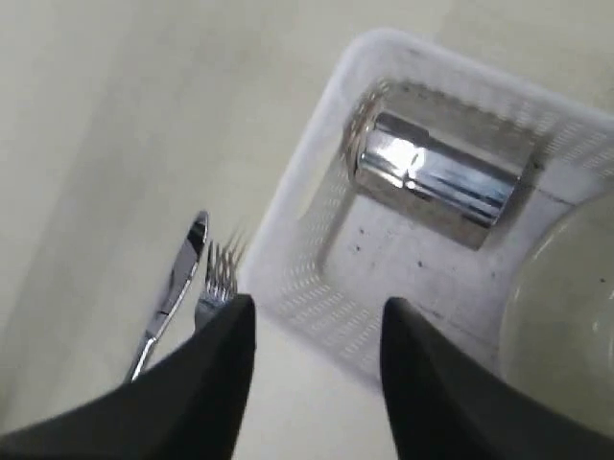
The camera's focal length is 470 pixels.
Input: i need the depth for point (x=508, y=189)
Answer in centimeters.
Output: Close to 22.7 centimeters.
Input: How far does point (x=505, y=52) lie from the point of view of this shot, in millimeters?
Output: Somewhere near 276 millimeters.
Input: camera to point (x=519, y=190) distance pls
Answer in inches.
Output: Around 10.7 inches.
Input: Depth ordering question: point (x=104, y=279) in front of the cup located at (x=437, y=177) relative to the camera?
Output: No.
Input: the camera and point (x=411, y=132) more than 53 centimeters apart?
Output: No.
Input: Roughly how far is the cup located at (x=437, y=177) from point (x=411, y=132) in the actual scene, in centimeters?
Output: Best guess: 2.6 centimeters.
